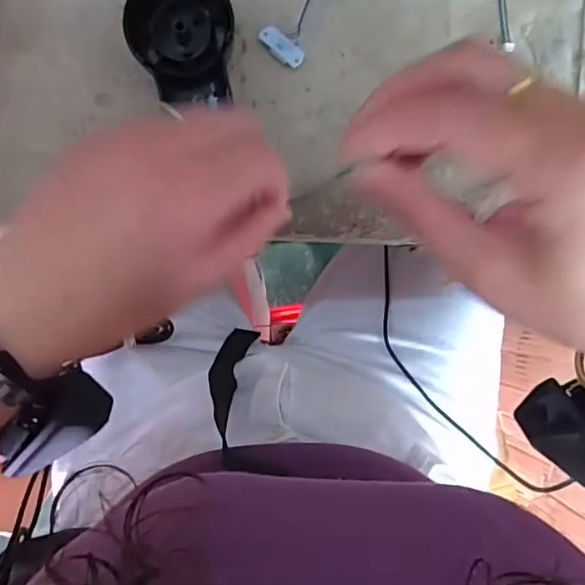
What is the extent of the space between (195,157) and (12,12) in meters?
0.23

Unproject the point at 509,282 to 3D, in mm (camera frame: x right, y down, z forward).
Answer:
(82, -4, 213)

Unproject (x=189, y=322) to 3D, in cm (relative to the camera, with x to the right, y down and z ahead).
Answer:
(-9.0, 2.6, 47.6)

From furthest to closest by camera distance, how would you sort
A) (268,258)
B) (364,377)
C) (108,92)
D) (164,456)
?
(268,258) > (364,377) > (164,456) > (108,92)

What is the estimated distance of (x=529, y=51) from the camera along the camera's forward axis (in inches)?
14.03

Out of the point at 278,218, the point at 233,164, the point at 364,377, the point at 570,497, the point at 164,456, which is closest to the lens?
the point at 233,164

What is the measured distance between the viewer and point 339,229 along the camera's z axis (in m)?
0.35

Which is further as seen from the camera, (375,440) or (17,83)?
(375,440)

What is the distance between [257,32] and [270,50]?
0.047 feet

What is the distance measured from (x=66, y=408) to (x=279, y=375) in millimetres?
176

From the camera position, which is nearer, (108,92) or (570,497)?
(108,92)

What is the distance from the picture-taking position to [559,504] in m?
0.67

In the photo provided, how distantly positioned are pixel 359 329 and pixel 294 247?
20.80 inches

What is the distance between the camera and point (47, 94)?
1.133 ft

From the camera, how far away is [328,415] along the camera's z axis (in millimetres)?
410

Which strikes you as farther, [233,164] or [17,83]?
[17,83]

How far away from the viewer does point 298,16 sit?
13.59 inches

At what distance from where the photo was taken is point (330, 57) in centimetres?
35.1

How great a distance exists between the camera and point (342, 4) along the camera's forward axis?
34.8cm

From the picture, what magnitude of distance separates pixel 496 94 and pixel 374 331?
0.32 metres

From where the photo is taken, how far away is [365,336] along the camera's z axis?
50.2cm

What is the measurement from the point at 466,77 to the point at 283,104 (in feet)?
0.55

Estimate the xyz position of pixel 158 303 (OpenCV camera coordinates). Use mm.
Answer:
(-55, 5, 223)
